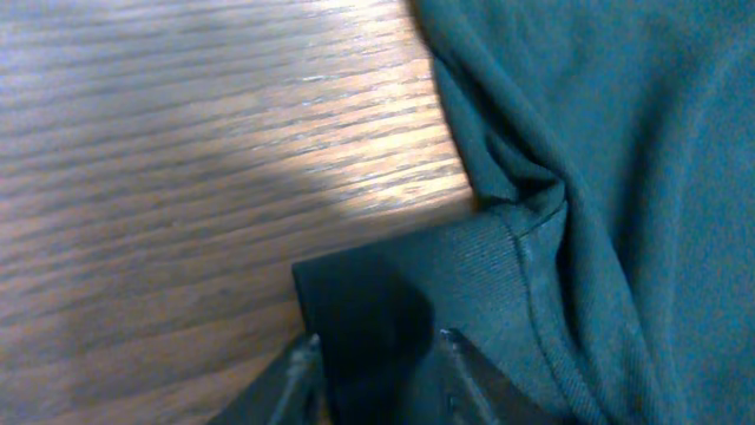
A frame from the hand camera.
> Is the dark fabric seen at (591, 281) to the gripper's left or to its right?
right
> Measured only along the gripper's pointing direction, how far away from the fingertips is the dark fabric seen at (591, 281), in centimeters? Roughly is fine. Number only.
3
